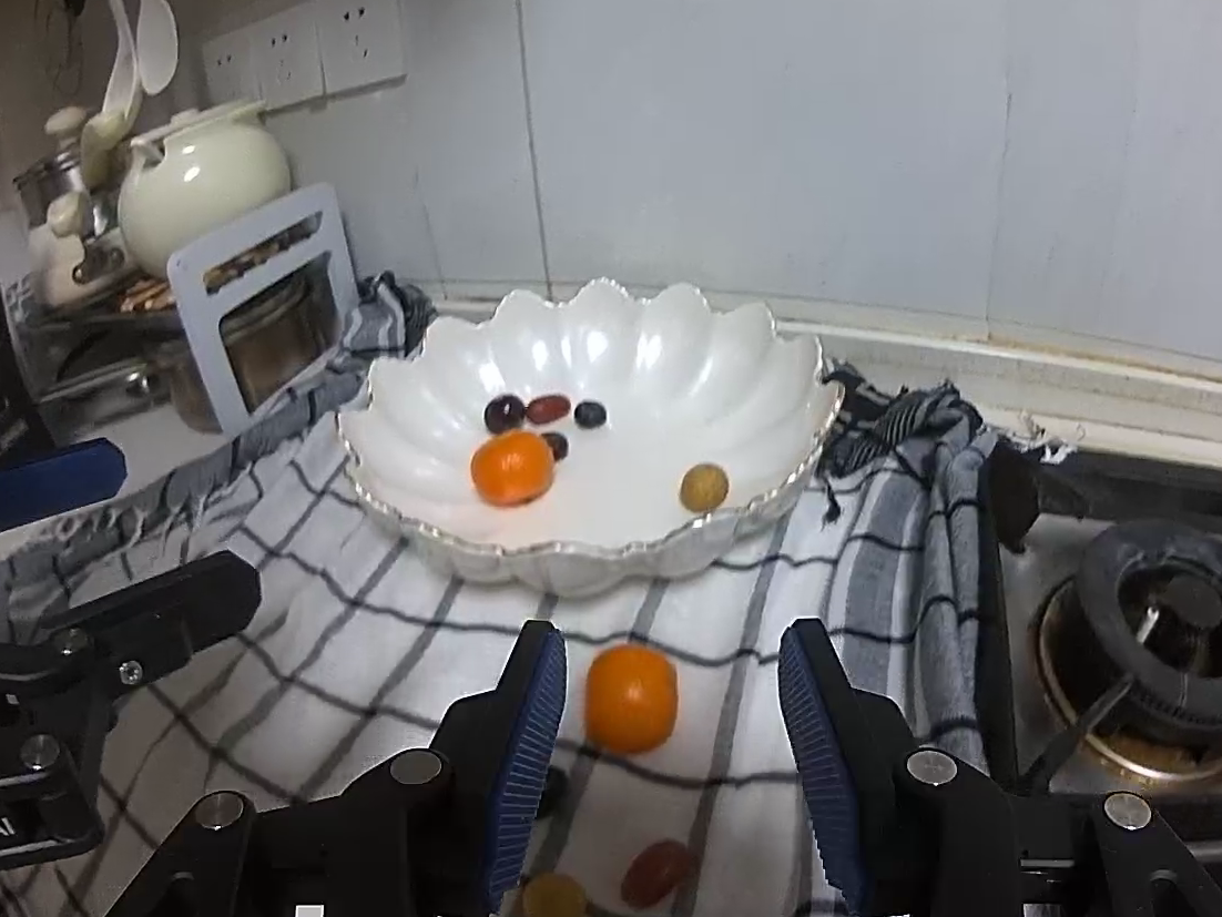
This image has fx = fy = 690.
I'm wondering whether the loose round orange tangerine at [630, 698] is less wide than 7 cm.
yes
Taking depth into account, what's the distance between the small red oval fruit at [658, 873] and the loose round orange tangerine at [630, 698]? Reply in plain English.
The loose round orange tangerine at [630, 698] lies at a distance from the small red oval fruit at [658, 873] of about 6.8 cm.
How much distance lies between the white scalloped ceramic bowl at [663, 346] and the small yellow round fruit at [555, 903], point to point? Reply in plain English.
The white scalloped ceramic bowl at [663, 346] and the small yellow round fruit at [555, 903] are 37.1 cm apart.
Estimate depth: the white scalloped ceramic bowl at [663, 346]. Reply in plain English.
The estimated depth of the white scalloped ceramic bowl at [663, 346] from the camera is 48.4 cm.
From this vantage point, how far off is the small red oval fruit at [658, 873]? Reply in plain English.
The distance from the camera to the small red oval fruit at [658, 873] is 20.8 cm.
